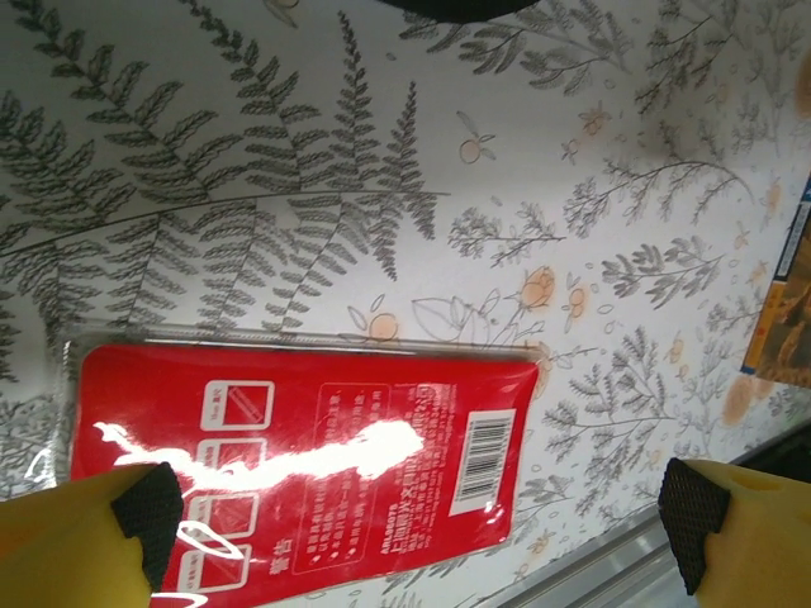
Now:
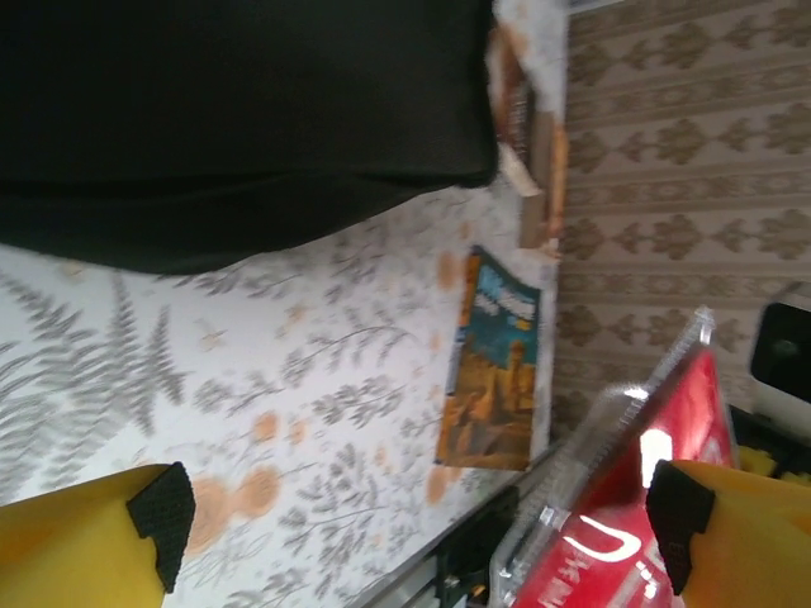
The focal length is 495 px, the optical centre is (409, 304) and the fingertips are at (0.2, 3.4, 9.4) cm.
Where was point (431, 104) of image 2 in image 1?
out of view
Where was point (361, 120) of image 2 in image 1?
out of view
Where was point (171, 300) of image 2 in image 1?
[423, 74]
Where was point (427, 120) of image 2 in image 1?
out of view
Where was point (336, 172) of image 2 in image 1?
out of view
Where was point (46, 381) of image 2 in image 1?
[258, 179]
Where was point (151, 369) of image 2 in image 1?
[394, 180]
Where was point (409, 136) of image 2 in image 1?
out of view
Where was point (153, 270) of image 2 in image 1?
[403, 5]
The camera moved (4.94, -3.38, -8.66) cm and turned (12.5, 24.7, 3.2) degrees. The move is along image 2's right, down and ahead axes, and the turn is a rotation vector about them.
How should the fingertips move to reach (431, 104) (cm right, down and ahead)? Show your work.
Match in image 1: out of view, so can't triangulate
Estimated depth ≈ 21.4 cm
Right of the camera = (x - centre x) × depth / focal length = (431 - 409) × 21.4 / 495 = 1.0 cm
Down from the camera = (y - centre y) × depth / focal length = (104 - 304) × 21.4 / 495 = -8.6 cm
Offset = (right, down, depth) - fingertips = (1.0, -8.6, 21.4) - (0.2, 3.4, 9.4) = (0.8, -12.0, 12.0) cm
Between the fingers? no
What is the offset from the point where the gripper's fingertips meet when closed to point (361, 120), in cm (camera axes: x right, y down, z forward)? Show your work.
Match in image 1: out of view, so can't triangulate
Estimated depth ≈ 18.0 cm
Right of the camera = (x - centre x) × depth / focal length = (361 - 409) × 18.0 / 495 = -1.7 cm
Down from the camera = (y - centre y) × depth / focal length = (120 - 304) × 18.0 / 495 = -6.7 cm
Offset = (right, down, depth) - fingertips = (-1.7, -6.7, 18.0) - (0.2, 3.4, 9.4) = (-1.9, -10.1, 8.6) cm
Between the fingers? no
